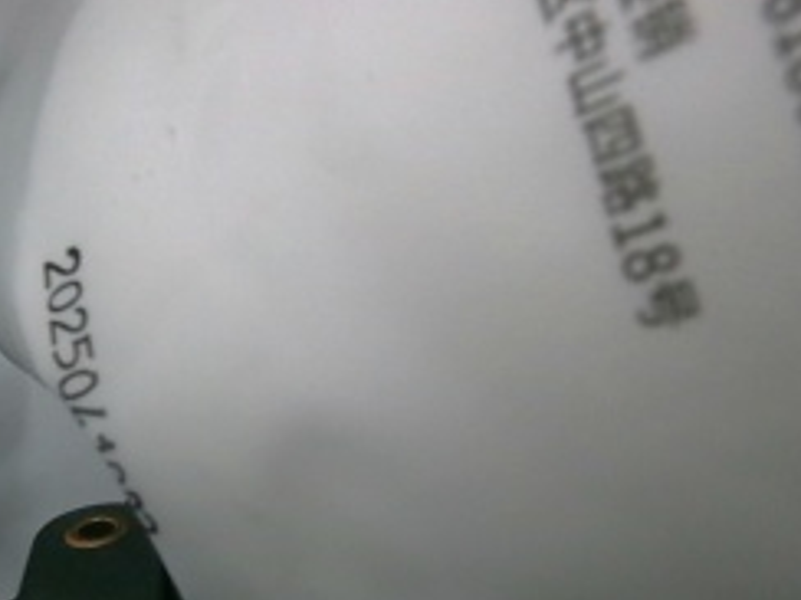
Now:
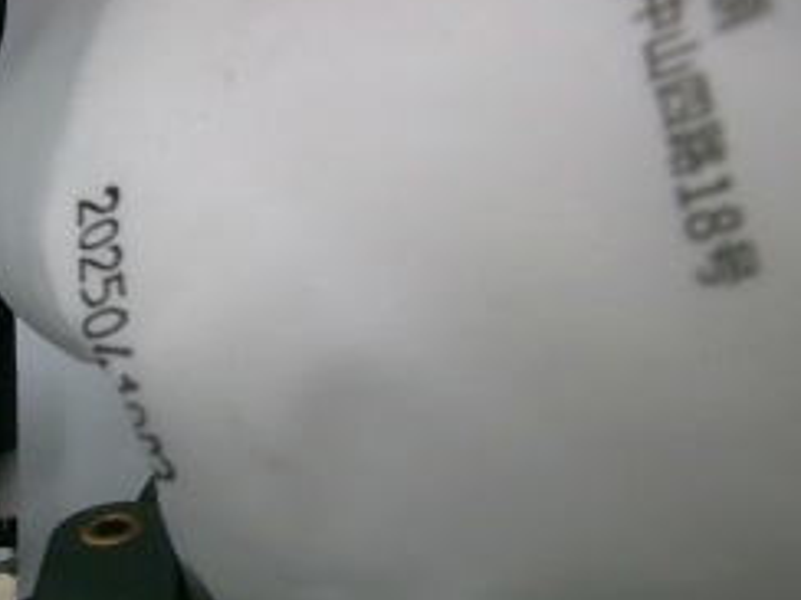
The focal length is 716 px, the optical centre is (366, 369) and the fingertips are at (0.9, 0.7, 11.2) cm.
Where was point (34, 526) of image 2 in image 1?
out of view
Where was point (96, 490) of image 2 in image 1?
[66, 477]
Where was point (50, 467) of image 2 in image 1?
[11, 445]
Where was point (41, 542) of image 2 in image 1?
[19, 538]
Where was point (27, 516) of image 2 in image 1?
out of view
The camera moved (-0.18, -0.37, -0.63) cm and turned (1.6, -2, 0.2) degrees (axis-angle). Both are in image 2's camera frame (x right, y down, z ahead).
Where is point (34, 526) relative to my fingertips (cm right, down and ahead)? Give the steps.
Match in image 1: out of view, so can't triangulate
Estimated depth ~ 24.8 cm
Right of the camera = (x - centre x) * depth / focal length = (34 - 366) * 24.8 / 716 = -11.5 cm
Down from the camera = (y - centre y) * depth / focal length = (526 - 369) * 24.8 / 716 = 5.4 cm
Offset = (right, down, depth) - fingertips = (-11.5, 5.4, 24.8) - (0.9, 0.7, 11.2) = (-12.4, 4.7, 13.6) cm
Would closing now pinch that exact spot? no
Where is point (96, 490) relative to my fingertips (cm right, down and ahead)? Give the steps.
Match in image 1: (66, 477)
Lens distortion: small
Corrected for the turn = (66, 477) rotated by (-1.6, 2, -0.2) degrees = (94, 497)
Shift in y = 497 - 490 = 7 px, too small to triangulate
Estimated depth ~ 24.7 cm
Right of the camera = (x - centre x) * depth / focal length = (96 - 366) * 24.7 / 716 = -9.3 cm
Down from the camera = (y - centre y) * depth / focal length = (490 - 369) * 24.7 / 716 = 4.2 cm
Offset = (right, down, depth) - fingertips = (-9.3, 4.2, 24.7) - (0.9, 0.7, 11.2) = (-10.2, 3.5, 13.5) cm
Would closing now pinch that exact spot? no
